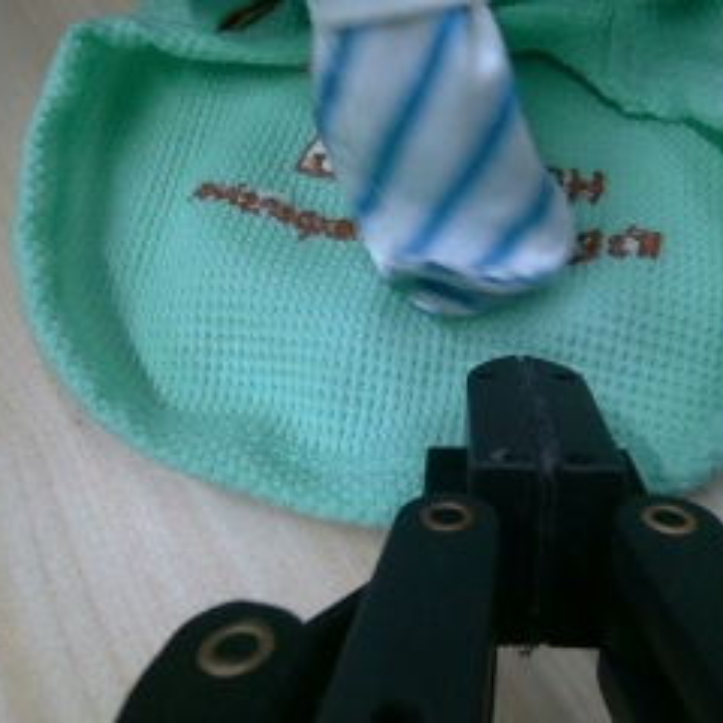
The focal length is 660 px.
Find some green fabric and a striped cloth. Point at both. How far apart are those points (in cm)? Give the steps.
Green fabric: pixel (230, 338), depth ≈ 13.0 cm
Striped cloth: pixel (456, 203), depth ≈ 11.7 cm
Gap across the image ≈ 5.1 cm
Depth gap = 13.0 - 11.7 = 1.3 cm
Distance = sqrt(gap across the image^2 + depth gap^2) = sqrt(5.1^2 + 1.3^2) = 5.3 cm
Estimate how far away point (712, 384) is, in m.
0.12
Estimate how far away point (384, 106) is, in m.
0.11
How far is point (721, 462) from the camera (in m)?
0.10
